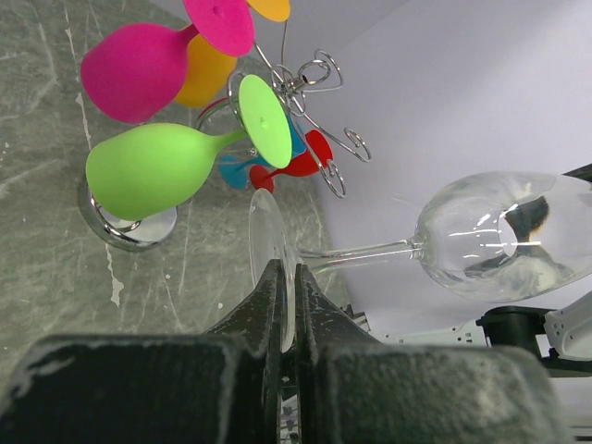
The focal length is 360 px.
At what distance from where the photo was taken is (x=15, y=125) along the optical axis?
1.487ft

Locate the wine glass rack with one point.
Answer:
(314,74)

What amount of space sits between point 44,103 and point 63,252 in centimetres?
21.6

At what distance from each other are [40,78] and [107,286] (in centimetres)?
30.7

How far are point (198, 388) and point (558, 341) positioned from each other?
59.3cm

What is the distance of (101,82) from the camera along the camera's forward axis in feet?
1.121

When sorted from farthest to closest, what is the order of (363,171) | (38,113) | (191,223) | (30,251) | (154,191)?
(363,171) → (191,223) → (38,113) → (30,251) → (154,191)

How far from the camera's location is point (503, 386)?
3.1cm

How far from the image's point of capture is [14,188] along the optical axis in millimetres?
429

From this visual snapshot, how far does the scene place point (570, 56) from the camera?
0.705 m

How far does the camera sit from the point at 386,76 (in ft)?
3.043

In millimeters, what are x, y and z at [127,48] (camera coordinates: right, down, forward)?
(-150, -157, 318)

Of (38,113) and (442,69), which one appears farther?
(442,69)

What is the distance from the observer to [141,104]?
35.6 cm

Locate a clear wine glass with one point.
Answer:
(504,236)

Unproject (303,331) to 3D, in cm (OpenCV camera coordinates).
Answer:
(0.2, 2.4, 8.2)

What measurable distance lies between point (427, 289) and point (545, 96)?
18.79 inches

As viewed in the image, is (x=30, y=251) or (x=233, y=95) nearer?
(x=233, y=95)

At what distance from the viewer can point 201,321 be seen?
56.8cm
